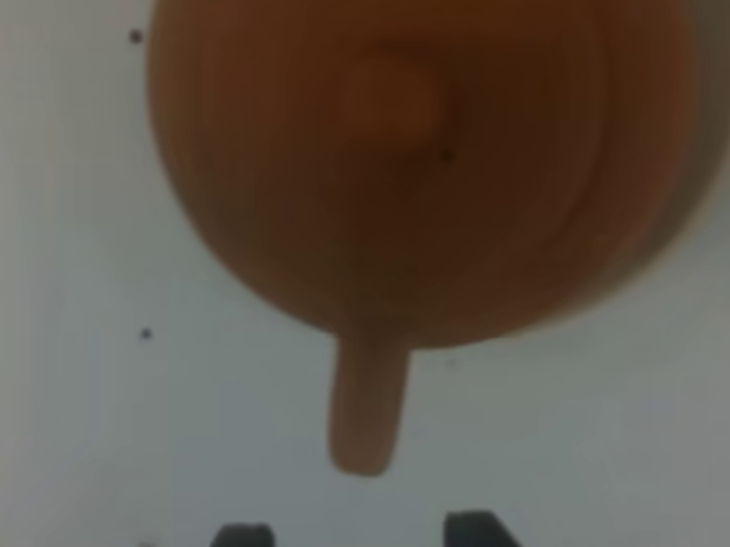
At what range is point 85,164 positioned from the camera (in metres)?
0.224

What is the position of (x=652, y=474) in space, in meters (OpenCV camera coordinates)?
(0.061, 0.043, 0.213)

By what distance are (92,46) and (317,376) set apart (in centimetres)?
8.8

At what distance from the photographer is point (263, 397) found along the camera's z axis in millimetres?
228

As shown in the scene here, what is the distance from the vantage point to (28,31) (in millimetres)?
220

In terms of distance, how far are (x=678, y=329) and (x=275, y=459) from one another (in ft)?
0.308

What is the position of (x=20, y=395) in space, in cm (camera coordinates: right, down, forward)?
(-8.5, 3.0, 24.1)

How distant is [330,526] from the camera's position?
23.2 cm

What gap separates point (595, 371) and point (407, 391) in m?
0.040

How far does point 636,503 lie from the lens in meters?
0.216

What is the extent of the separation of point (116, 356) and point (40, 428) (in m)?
0.030

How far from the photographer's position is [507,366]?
0.215 metres

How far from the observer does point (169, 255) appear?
8.86 inches

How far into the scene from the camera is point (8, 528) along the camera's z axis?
25.1cm
